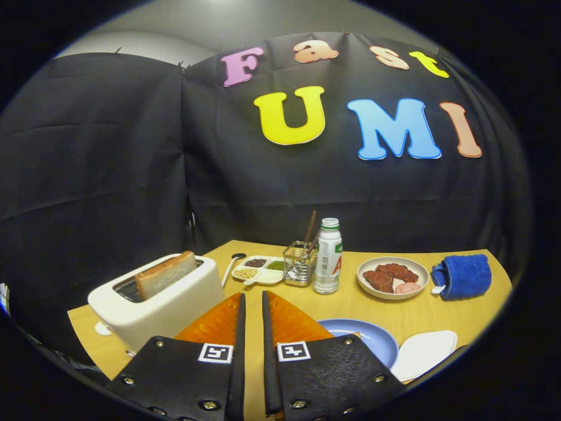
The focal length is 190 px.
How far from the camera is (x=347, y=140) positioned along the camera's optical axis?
2.301 feet

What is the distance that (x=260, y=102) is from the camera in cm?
80.3

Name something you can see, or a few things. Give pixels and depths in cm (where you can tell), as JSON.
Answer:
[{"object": "white tray", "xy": [425, 350]}, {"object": "desk", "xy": [398, 313], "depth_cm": 28.3}, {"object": "white bottle", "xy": [328, 255], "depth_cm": 38.3}, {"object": "blue plate", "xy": [375, 339], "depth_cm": 20.7}, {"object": "white toaster", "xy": [156, 304], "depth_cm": 14.8}, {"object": "blue cloth", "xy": [463, 276]}]

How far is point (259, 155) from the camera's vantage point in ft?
2.748

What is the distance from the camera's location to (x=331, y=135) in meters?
0.723

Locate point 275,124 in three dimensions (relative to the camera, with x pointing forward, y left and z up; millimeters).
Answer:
(802, 10, 451)

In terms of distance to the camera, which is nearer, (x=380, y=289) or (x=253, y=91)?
(x=380, y=289)

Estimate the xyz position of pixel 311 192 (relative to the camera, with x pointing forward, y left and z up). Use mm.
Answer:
(783, -130, 84)

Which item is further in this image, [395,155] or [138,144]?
[138,144]

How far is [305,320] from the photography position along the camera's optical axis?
0.095 metres

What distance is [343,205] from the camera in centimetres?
74.4

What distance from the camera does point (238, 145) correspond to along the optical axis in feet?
2.831

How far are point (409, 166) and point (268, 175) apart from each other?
614mm

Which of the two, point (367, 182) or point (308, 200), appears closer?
point (367, 182)

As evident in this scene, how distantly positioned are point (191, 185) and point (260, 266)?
0.735 m

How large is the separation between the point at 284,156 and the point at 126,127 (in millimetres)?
805

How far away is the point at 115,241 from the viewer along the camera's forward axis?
617 mm

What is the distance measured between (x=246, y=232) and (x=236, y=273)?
17.51 inches
